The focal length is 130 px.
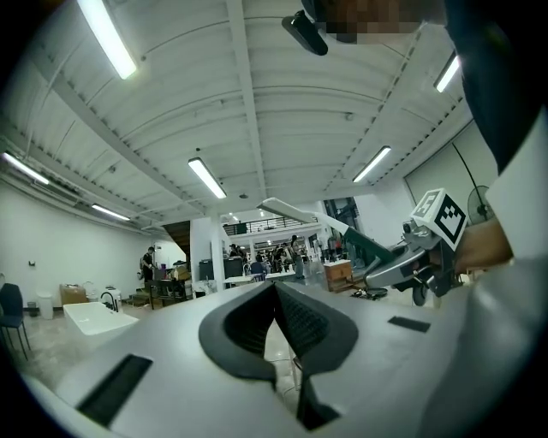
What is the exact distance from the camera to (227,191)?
3.13 meters

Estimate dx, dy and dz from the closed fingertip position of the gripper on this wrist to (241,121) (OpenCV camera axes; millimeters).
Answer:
(-436, -1341, 1337)

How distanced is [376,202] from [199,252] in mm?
6585

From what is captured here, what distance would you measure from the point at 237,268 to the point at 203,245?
1.57m

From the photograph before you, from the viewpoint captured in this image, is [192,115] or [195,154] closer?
[192,115]

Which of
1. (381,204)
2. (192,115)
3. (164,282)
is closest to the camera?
(192,115)

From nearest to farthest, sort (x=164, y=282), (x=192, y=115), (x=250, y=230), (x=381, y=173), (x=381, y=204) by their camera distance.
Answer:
(x=192, y=115) < (x=164, y=282) < (x=381, y=173) < (x=381, y=204) < (x=250, y=230)

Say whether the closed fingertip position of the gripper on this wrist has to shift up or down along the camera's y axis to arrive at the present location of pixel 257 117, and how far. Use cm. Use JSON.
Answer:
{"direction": "up", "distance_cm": 138.9}

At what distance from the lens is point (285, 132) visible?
173.3 cm

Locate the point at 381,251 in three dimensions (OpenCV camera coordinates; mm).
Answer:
(186, 57, 183)

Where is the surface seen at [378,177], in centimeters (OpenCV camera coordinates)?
(345.0, -138.7, 352.2)

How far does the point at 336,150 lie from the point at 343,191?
209.4cm

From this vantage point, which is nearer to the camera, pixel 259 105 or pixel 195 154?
pixel 259 105

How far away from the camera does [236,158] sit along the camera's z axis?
212.0 centimetres

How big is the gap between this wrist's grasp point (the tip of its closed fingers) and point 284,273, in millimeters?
3371

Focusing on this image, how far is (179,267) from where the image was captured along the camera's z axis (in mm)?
3363

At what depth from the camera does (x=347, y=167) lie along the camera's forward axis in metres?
2.80

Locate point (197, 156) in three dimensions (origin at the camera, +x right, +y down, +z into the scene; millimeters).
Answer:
(-1279, -1051, 1844)

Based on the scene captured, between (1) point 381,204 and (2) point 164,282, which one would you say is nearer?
(2) point 164,282

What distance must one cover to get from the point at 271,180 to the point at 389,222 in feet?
14.36

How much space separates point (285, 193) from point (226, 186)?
1733 millimetres

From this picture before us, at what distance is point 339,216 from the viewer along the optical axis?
651.6 centimetres

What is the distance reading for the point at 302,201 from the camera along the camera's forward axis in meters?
3.94

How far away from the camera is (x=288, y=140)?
1.91 metres

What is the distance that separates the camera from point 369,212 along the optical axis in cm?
463.2

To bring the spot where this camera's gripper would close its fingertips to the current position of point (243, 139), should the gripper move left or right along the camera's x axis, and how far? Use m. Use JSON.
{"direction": "left", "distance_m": 0.468}

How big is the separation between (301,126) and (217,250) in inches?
136.25
